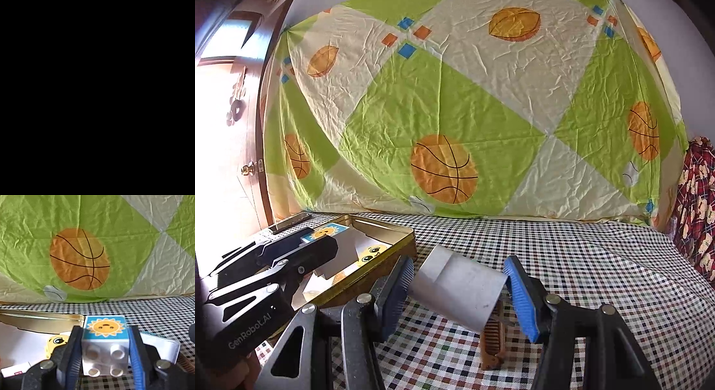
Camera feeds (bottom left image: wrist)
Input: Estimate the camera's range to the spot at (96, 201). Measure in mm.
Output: 403 mm
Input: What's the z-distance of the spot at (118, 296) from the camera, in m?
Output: 0.505 m
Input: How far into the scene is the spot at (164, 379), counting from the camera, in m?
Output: 0.069 m
